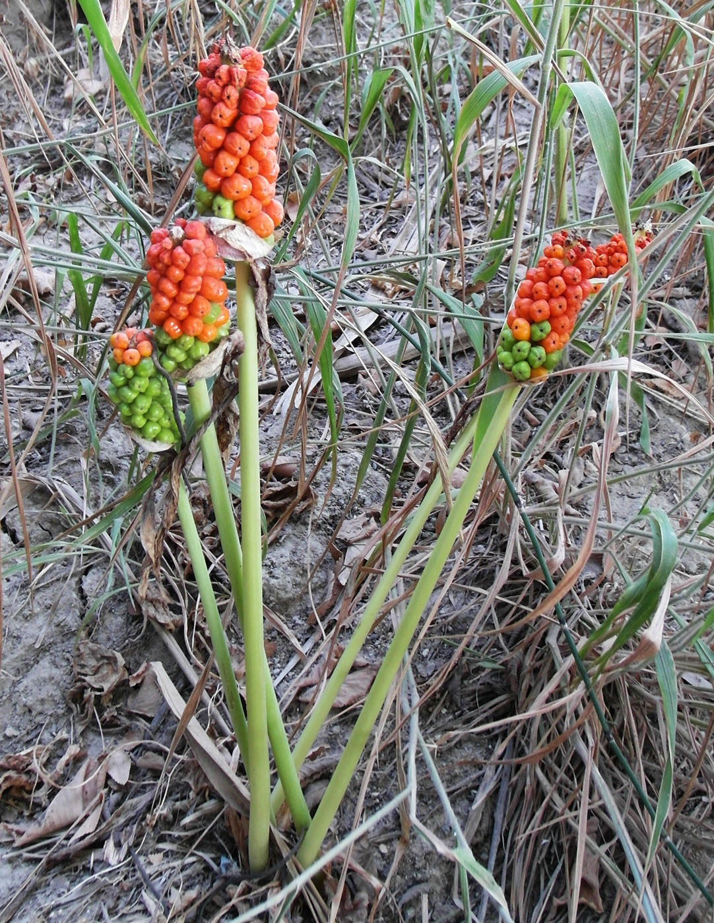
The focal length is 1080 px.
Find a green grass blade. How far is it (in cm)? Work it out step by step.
Pixel: (670, 722)
Endpoints: (647, 865), (665, 643)
Span in pixels = √((665 - 647)² + (865 - 643)²) = 223 px
True span ≈ 12.2 cm
Distance from the camera = focal length · true span / span in pixels = 1080 · 12.2 / 223 = 59.1 cm
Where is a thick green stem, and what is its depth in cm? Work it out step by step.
Pixel: (254, 571)
Endpoints: (245, 262), (259, 867)
Span in pixels = √((259 - 245)² + (867 - 262)²) = 605 px
True span ≈ 32.6 cm
Distance from the camera = focal length · true span / span in pixels = 1080 · 32.6 / 605 = 58.2 cm
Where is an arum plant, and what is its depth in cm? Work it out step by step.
Pixel: (218, 349)
Endpoints: (257, 52), (315, 853)
Span in pixels = √((315 - 257)² + (853 - 52)²) = 803 px
True span ≈ 40.1 cm
Distance from the camera = focal length · true span / span in pixels = 1080 · 40.1 / 803 = 53.9 cm
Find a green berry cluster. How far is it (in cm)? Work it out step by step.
Pixel: (143, 399)
Endpoints: (113, 357), (169, 444)
Span in pixels = √((169 - 113)² + (444 - 357)²) = 103 px
True span ≈ 5.2 cm
Distance from the camera = focal length · true span / span in pixels = 1080 · 5.2 / 103 = 54.5 cm
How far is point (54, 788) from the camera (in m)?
0.747
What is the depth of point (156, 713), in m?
0.793
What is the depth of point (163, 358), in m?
0.529
